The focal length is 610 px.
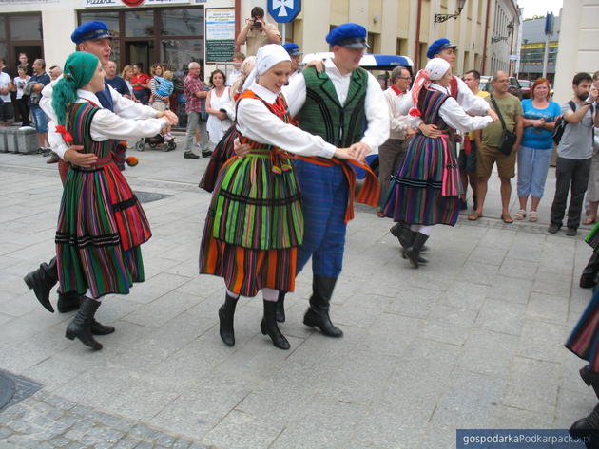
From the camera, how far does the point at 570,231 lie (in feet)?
22.1

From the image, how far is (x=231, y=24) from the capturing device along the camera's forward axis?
1464cm

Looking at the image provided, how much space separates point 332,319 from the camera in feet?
14.1

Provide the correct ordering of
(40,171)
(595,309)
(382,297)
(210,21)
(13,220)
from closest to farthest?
(595,309) → (382,297) → (13,220) → (40,171) → (210,21)

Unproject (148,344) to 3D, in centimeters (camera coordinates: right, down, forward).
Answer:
(-95, 76, 387)

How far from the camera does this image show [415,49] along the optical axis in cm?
2278

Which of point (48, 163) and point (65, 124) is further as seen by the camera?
point (48, 163)

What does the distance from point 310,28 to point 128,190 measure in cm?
1330

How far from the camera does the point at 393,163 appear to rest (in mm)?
7520

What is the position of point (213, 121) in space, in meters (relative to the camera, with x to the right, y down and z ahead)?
(-1.01, -1.20, 7.17)

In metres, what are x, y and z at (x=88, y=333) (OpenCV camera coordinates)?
(-1.28, 0.66, 3.73)

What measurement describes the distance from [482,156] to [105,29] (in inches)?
191

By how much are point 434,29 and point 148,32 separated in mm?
13051

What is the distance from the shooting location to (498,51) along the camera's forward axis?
4528cm

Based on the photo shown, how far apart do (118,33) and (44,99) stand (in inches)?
533

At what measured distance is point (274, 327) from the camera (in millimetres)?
3842

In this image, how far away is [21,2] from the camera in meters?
17.1

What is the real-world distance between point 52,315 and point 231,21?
11.7 m

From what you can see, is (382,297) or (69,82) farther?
(382,297)

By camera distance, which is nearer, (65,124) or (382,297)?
(65,124)

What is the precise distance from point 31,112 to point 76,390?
10702mm

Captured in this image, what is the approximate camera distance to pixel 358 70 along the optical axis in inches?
150

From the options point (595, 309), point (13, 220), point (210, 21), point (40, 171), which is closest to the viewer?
point (595, 309)
